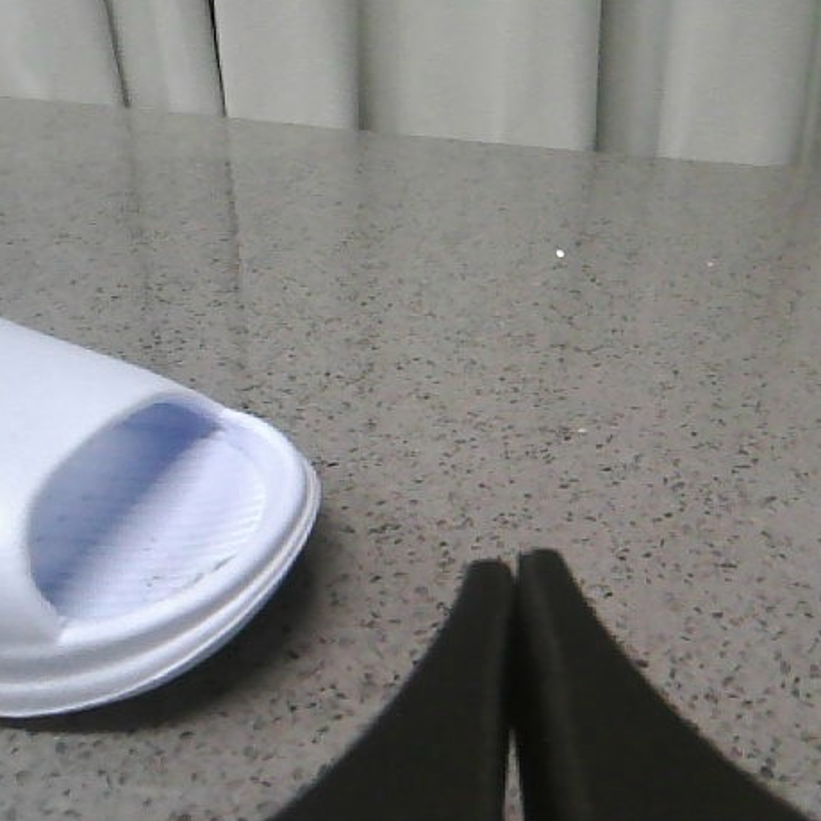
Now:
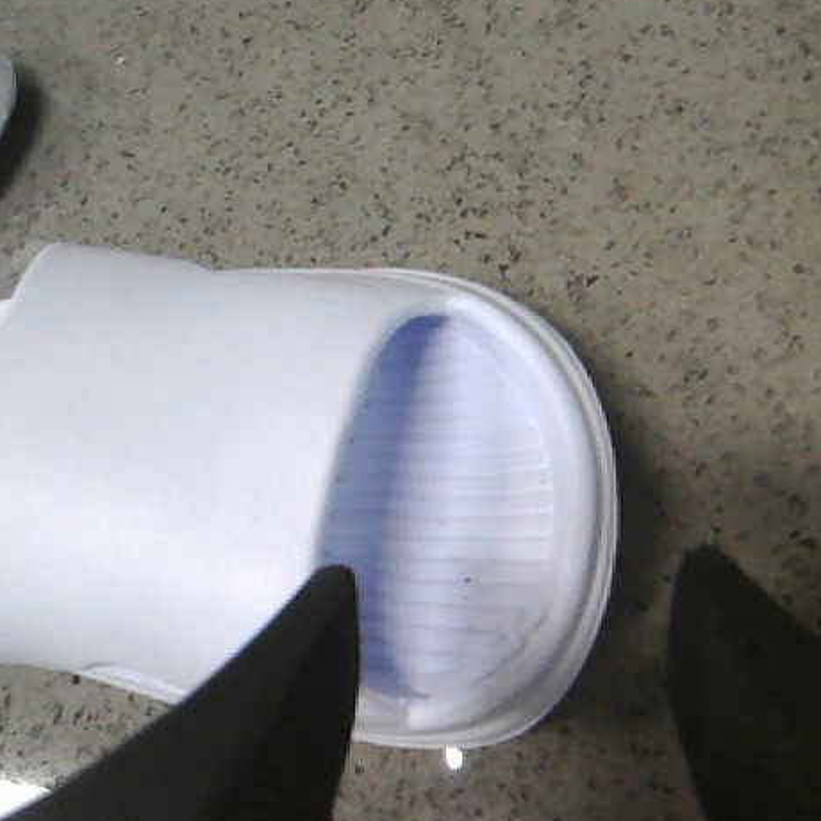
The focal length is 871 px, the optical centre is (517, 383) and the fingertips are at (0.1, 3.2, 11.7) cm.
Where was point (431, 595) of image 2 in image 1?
[120, 582]
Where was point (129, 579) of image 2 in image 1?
out of view
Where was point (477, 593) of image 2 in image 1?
[159, 583]
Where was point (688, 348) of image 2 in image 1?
[390, 512]
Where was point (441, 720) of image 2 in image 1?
[86, 637]
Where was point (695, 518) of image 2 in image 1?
[360, 606]
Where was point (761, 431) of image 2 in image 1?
[429, 563]
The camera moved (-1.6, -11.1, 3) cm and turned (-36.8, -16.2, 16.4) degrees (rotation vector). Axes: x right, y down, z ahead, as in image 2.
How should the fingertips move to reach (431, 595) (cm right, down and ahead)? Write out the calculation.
Match in image 1: (120, 582)
Lens distortion: small
With the camera's turn undone = (120, 582) rotated by (36.8, 16.2, -16.4) degrees = (373, 77)
Disparity in y = 77 − 595 = -518 px
Pixels from centre = 77 − 383 = -306 px
Depth = (focal length × move down − pixels from centre × move ahead) ÷ disparity = (871 × (-11.1) − (-306) × 3) ÷ (-518) = (-9668.1 − (-918)) ÷ (-518) = -8750.1 ÷ (-518) = 16.9 cm
Right of the camera = (x − centre x) × depth ÷ focal length = (431 − 517) × 16.9 ÷ 871 = -1.7 cm
Down from the camera = (y − centre y) × depth ÷ focal length = (595 − 383) × 16.9 ÷ 871 = 4.1 cm
From the fingertips = (right, down, depth) − fingertips = (-1.7, 4.1, 16.9) − (0.1, 3.2, 11.7) = (-1.8, 0.9, 5.2) cm
Between the fingers? no
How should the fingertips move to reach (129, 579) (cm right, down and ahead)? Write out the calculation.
Match in image 1: out of view, so can't triangulate
Estimated depth ≈ 15.6 cm
Right of the camera = (x − centre x) × depth ÷ focal length = (129 − 517) × 15.6 ÷ 871 = -6.9 cm
Down from the camera = (y − centre y) × depth ÷ focal length = (579 − 383) × 15.6 ÷ 871 = 3.5 cm
From the fingertips = (right, down, depth) − fingertips = (-6.9, 3.5, 15.6) − (0.1, 3.2, 11.7) = (-7.0, 0.3, 3.9) cm
Between the fingers? no
